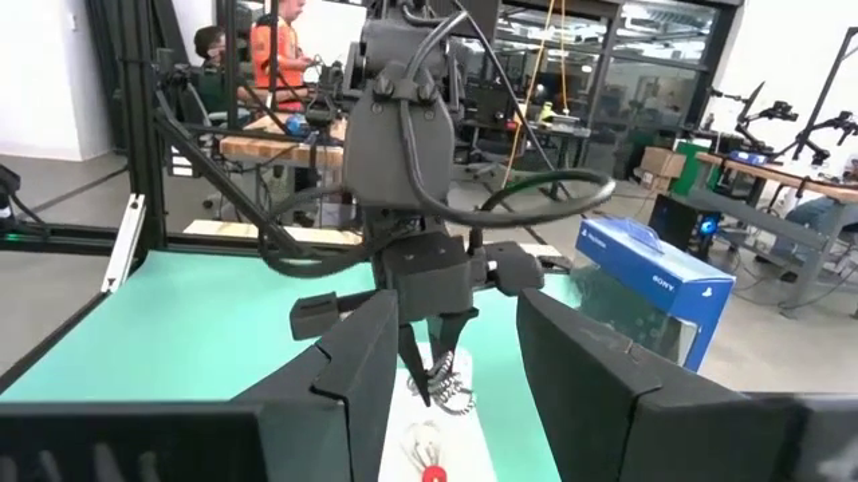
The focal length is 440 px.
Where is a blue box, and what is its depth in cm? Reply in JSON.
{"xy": [684, 285], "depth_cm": 41.2}
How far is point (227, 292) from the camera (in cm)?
63.2
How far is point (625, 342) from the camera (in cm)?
7.8
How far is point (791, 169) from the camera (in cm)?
300.6
